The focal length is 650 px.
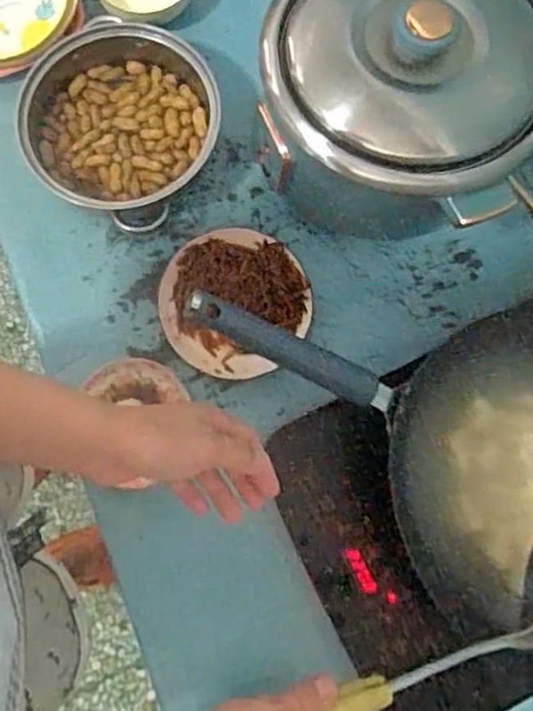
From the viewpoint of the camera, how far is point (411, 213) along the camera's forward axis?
0.78 meters

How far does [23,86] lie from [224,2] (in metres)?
0.31

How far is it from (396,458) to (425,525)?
0.208 ft

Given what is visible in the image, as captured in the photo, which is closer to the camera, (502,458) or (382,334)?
(502,458)

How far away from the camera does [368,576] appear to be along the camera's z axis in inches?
28.75

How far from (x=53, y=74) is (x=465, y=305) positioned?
1.858ft

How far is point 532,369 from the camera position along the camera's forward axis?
707 millimetres

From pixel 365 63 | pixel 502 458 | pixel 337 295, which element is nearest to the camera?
pixel 365 63

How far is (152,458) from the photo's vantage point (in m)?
0.41

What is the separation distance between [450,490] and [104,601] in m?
0.80

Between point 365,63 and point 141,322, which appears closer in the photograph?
point 365,63

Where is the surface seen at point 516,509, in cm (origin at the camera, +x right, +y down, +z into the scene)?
(22.3, 12.9, 69.7)

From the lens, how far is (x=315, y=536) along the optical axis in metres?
0.74

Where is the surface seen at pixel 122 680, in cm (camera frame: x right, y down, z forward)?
(-26.4, 54.7, 127.6)

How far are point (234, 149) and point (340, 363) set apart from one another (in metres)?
0.32

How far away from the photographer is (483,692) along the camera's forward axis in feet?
2.34

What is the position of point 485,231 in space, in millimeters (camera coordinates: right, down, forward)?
(254, -152, 800)

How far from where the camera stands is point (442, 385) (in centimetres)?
73.2

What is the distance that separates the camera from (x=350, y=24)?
0.56m

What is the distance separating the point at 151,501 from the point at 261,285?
25.7 centimetres

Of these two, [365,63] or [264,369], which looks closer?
[365,63]

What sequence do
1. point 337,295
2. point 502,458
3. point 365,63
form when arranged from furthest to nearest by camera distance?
point 337,295
point 502,458
point 365,63

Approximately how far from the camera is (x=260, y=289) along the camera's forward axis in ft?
2.46
